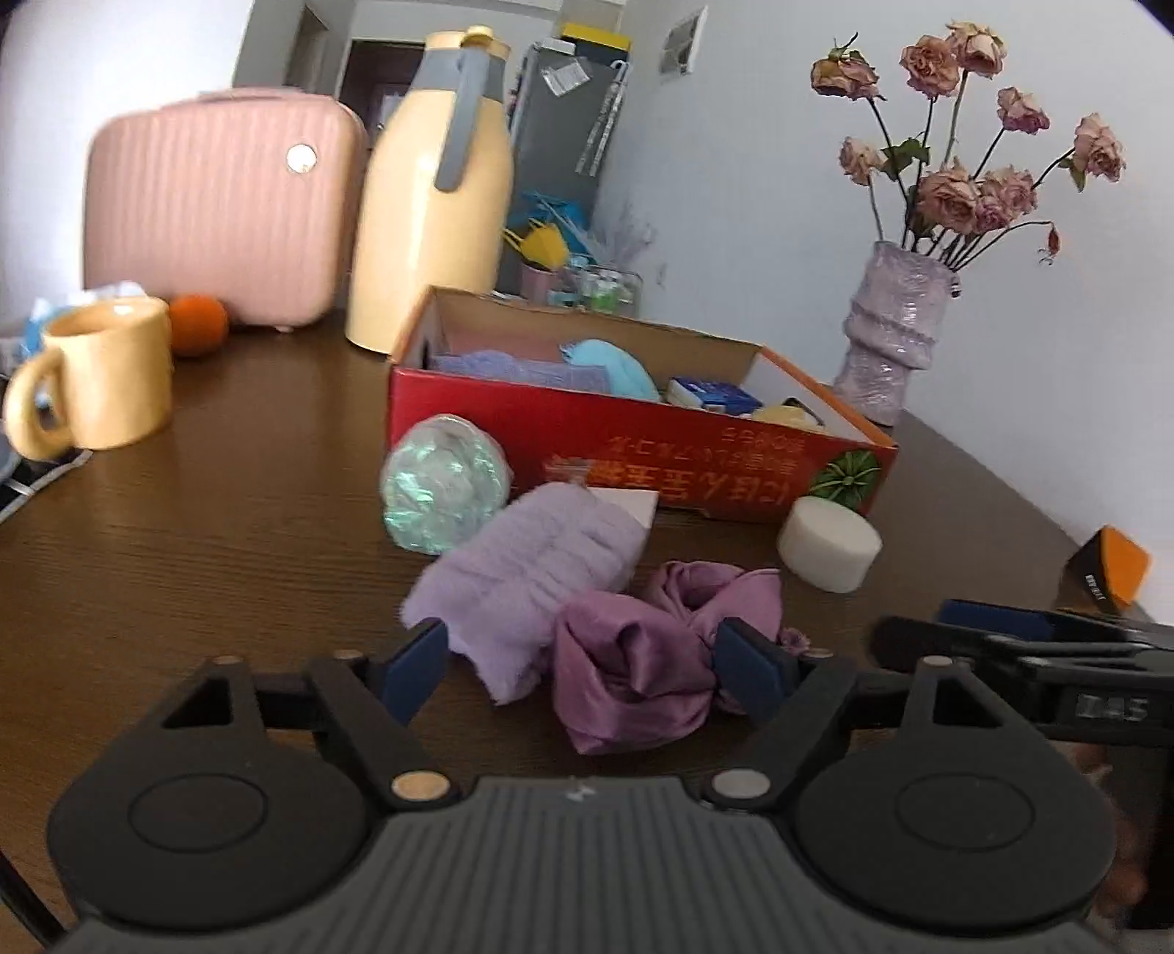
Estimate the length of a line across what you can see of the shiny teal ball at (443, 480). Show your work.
Real size ≈ 6.1 cm
Endpoints: (387, 532), (490, 437)
Size in pixels = √((490 − 387)² + (532 − 437)²) = 140 px
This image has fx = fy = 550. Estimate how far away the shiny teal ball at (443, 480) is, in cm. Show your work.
Depth = focal length × real size / size in pixels = 550 × 6.1 / 140 = 24.0 cm
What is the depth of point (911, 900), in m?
0.034
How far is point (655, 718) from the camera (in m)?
0.160
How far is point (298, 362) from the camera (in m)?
0.414
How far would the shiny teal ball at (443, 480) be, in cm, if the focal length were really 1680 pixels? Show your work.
Depth = focal length × real size / size in pixels = 1680 × 6.1 / 140 = 73.2 cm
